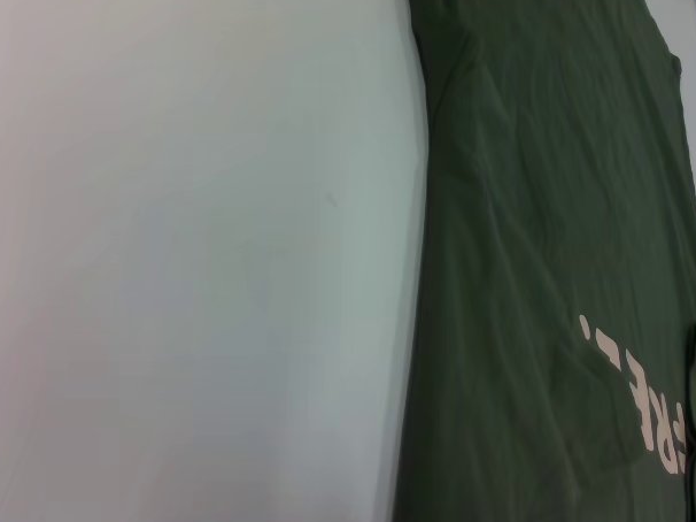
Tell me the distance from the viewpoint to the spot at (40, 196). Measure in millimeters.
138 mm
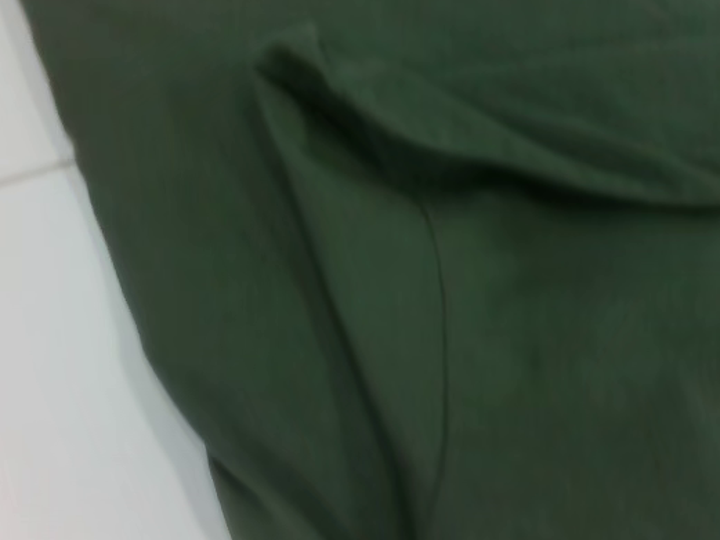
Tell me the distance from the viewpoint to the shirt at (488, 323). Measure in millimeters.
247 mm
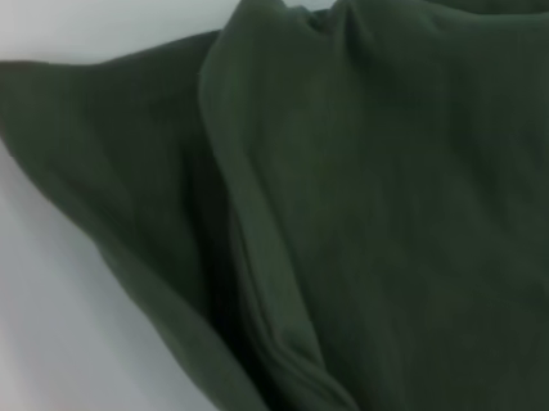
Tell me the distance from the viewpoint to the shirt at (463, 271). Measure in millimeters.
247 mm
